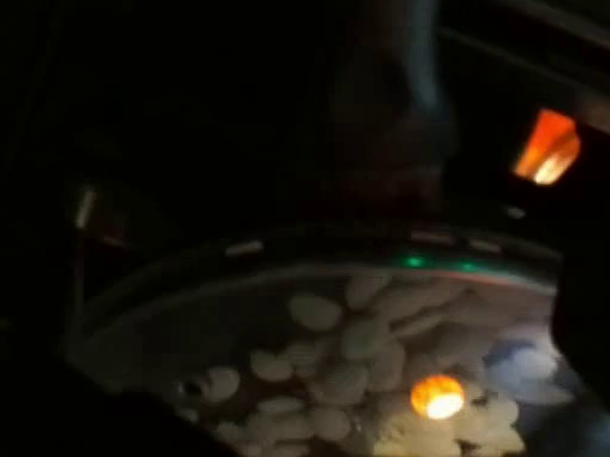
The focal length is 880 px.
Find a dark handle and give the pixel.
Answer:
(431, 52)

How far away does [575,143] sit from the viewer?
265 mm

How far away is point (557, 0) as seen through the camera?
0.756 feet

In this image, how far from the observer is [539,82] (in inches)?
9.82

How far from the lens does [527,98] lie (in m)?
0.25

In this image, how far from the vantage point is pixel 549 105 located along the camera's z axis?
255 millimetres

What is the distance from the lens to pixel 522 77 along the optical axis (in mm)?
248
